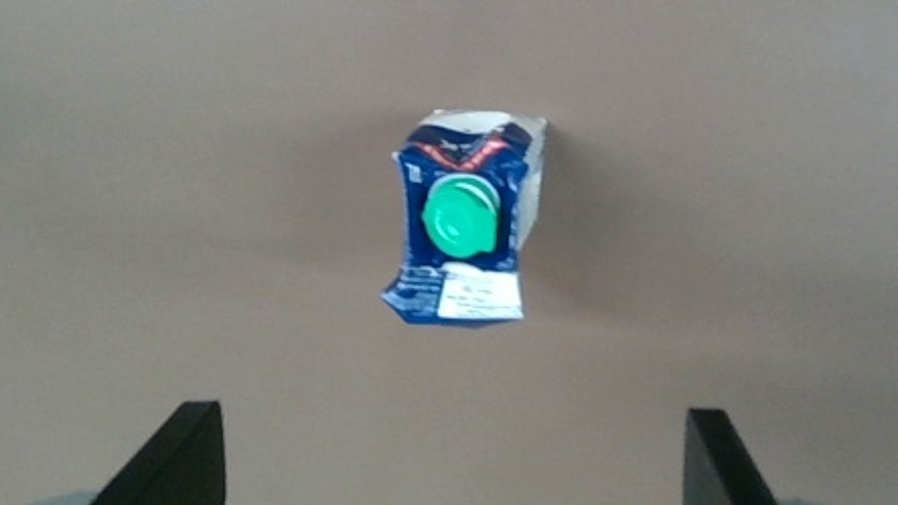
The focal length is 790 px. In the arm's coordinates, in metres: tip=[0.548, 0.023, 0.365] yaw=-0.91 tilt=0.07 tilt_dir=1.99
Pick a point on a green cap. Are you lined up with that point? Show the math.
Green cap: at (461, 209)
Where the gripper would land: (512, 238)
Error right in the picture ≈ -0.022 m
Error up in the picture ≈ 0.014 m
Picture right, in the arm's axes = (cos(yaw), sin(yaw)) = (cos(-0.91), sin(-0.91)) = (0.614, -0.790)
Picture up, in the arm's axes = (-sin(yaw), cos(yaw)) = (0.790, 0.614)
Move = error right × picture right + error up × picture up = -0.022 × (0.614, -0.790) + 0.014 × (0.790, 0.614) = (-0.002, 0.026) m
Goal = tip + move = (0.548, 0.023) + (-0.002, 0.026) = (0.546, 0.049) m
Length of the move = √((-0.002)² + 0.026²) = 0.026 m
Lined up (within 0.02 m)? 0.026 ≥ 0.02, so no
